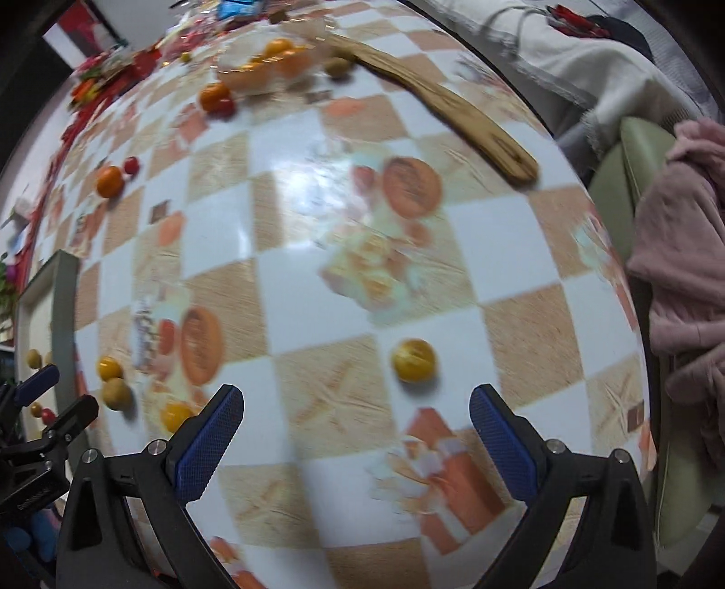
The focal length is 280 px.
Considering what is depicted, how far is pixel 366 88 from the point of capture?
19.4 centimetres

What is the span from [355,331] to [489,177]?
0.141m

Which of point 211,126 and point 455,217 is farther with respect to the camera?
point 211,126

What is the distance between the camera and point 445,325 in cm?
15.0

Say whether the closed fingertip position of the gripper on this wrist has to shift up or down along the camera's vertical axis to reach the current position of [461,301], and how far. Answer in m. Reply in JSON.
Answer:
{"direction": "up", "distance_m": 0.041}

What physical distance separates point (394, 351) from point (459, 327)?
39mm

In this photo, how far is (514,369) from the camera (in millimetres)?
140

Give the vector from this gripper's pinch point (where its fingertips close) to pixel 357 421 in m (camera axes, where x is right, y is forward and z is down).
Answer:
(0.000, 0.017, 0.026)

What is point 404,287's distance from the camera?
157mm

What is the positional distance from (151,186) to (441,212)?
0.265 m

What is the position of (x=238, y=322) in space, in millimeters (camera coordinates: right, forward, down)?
(-73, 164, 8)

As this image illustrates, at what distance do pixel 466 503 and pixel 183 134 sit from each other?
400mm

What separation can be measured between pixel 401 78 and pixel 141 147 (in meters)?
0.306

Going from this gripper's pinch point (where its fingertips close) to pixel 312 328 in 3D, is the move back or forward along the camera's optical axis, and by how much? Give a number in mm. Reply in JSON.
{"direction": "forward", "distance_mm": 29}

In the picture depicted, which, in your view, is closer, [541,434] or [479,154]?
[541,434]

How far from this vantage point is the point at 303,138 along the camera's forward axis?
0.612 ft

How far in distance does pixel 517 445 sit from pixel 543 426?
0.309ft

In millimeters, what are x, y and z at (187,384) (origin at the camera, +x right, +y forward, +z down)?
(-115, 160, 51)

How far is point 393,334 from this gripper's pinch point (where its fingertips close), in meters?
0.038

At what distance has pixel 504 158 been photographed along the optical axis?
153mm

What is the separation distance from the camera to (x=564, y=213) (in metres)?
0.148

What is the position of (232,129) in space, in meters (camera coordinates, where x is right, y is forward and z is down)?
(-0.114, 0.200, -0.166)

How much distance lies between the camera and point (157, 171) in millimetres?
204

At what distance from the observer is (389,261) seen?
161 mm

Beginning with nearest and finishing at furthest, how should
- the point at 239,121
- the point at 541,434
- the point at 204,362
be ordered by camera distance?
1. the point at 541,434
2. the point at 204,362
3. the point at 239,121

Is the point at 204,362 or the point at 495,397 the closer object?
the point at 495,397

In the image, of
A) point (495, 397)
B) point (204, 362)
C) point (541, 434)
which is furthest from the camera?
point (204, 362)
